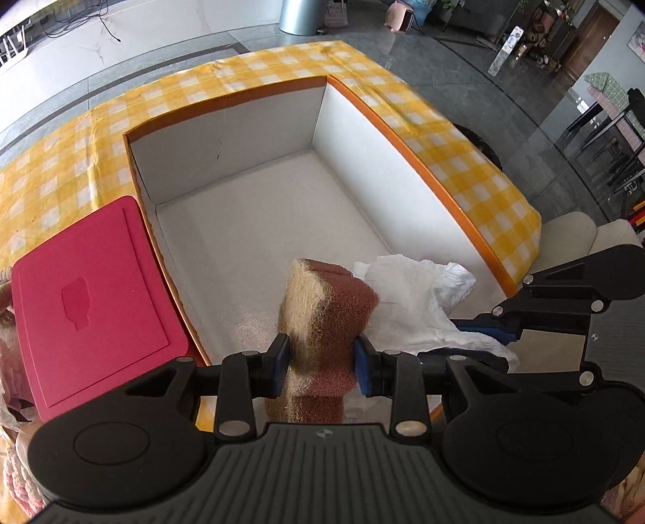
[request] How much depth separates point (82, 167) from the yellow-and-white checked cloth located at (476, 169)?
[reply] Roughly 132 mm.
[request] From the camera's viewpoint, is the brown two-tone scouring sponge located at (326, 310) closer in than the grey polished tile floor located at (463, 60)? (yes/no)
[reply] Yes.
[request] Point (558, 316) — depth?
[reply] Close to 116 mm.
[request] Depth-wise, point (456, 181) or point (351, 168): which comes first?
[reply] Point (351, 168), by the look of it.
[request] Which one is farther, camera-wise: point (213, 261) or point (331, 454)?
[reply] Point (213, 261) is deeper.
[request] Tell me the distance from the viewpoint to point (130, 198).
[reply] Somewhere near 164 mm.
